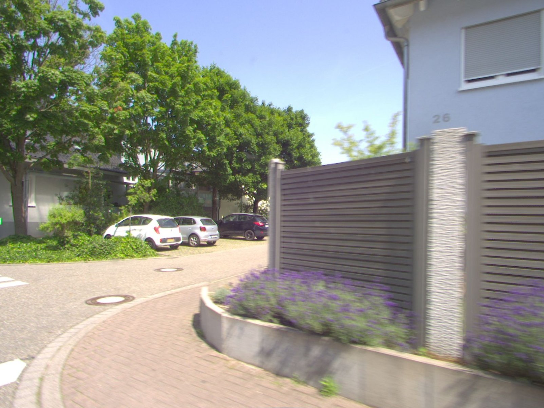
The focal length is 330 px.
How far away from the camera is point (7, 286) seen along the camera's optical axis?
695 centimetres

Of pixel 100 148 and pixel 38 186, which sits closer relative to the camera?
pixel 100 148

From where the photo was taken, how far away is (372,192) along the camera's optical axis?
3.39 metres

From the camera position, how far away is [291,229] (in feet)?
14.0

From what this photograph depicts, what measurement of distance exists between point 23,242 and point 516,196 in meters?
14.9

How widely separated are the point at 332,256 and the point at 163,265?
24.9 feet

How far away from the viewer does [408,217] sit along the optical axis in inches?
121

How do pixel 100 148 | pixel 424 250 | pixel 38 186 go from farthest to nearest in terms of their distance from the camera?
pixel 38 186 > pixel 100 148 > pixel 424 250

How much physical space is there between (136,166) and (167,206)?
8.95 feet

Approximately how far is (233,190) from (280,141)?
5498 millimetres

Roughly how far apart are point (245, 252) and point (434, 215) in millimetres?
11731

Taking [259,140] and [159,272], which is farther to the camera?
[259,140]

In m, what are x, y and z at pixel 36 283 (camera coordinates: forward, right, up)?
(7.21, -4.98, -1.62)

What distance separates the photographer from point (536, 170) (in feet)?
8.23

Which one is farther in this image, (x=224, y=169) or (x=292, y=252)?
(x=224, y=169)

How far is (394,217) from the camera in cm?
319

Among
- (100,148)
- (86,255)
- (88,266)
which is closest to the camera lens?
(88,266)

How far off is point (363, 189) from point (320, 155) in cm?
2828

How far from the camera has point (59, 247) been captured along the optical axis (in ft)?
38.8

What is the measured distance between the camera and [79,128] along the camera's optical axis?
12.6 metres

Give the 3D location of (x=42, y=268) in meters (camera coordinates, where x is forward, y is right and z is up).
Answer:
(9.18, -6.19, -1.68)

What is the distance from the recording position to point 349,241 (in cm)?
359

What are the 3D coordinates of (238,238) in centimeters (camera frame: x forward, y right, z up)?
(2255, -221, -226)
